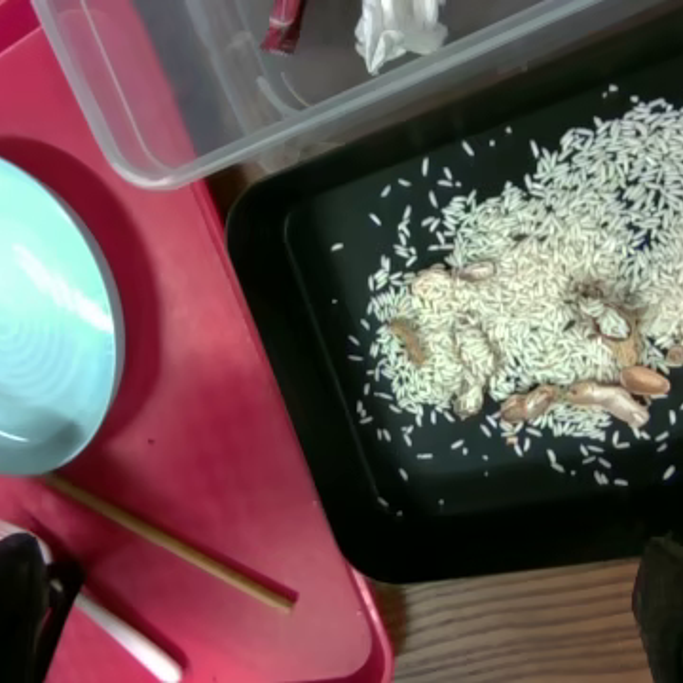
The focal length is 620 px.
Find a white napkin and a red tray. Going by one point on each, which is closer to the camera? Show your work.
White napkin: at (397, 29), depth ≈ 22.4 cm
Red tray: at (190, 458), depth ≈ 34.0 cm
Compare the depths: 22.4 < 34.0
Answer: white napkin
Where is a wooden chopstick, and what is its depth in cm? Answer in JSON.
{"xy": [262, 594], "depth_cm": 34.7}
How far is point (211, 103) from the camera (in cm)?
27.7
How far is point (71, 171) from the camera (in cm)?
31.6
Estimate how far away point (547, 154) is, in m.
0.246
